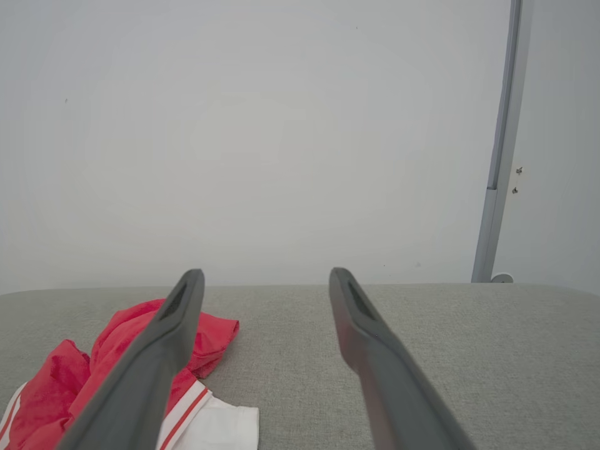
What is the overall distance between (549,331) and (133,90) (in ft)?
2.304

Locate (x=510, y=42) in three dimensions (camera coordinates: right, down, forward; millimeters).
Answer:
(326, -283, 508)

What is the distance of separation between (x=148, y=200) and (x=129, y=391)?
0.610 m

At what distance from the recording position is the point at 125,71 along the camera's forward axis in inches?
20.23

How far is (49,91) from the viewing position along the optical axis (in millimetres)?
524

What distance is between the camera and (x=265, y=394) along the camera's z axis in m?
0.291

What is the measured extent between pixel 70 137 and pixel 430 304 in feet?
2.277

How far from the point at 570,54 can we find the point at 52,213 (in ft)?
3.352

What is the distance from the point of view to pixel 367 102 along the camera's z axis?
0.534 meters

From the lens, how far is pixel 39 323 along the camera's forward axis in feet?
1.393

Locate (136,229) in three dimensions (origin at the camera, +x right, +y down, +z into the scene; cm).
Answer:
(-34.8, 0.9, 62.3)

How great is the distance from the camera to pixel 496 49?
0.504 metres

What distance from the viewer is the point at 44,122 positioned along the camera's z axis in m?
0.543

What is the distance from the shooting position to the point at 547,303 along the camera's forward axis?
43.1cm

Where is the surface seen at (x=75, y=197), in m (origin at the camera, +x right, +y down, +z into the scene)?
(-0.474, -0.059, 0.598)

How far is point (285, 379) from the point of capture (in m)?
0.307

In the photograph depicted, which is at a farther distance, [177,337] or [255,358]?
[255,358]

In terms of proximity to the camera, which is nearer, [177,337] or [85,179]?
[177,337]

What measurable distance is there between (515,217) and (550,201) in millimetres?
66

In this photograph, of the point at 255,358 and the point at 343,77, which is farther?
the point at 343,77

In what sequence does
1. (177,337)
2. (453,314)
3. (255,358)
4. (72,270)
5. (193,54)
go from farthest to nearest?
(72,270)
(193,54)
(453,314)
(255,358)
(177,337)

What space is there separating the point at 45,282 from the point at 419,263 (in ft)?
2.814

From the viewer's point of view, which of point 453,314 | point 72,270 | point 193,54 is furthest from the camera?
point 72,270
